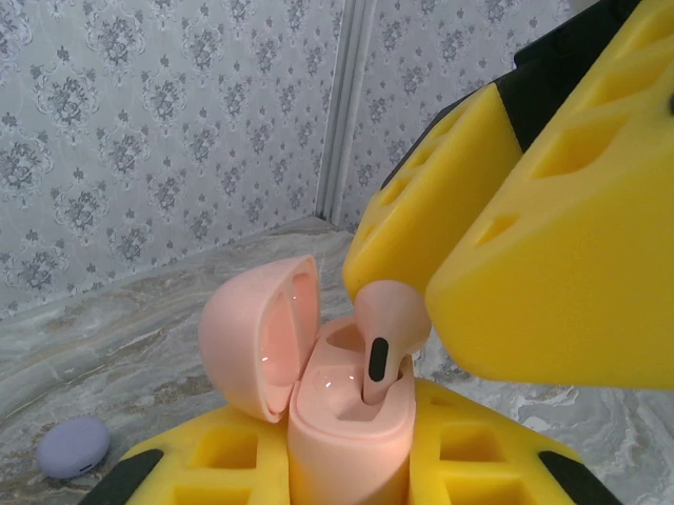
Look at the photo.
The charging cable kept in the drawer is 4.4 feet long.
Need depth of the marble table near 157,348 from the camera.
Estimated at 456 mm.
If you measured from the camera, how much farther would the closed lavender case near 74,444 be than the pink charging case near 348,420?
About 257 mm further away.
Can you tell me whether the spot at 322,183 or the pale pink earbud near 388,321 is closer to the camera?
The pale pink earbud near 388,321, it seems.
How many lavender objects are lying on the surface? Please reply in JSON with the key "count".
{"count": 1}
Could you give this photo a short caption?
Gripper handling a small earbud
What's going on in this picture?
Yellow gripper fingers hold an open pink charging case and a pink earbud at its opening, with a small lavender object on the marble-patterned surface and floral wallpaper behind.
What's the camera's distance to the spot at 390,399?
Approximately 67 mm.
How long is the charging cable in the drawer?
The charging cable is 4.4 feet long.
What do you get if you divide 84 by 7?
84 divided by 7 is 12.
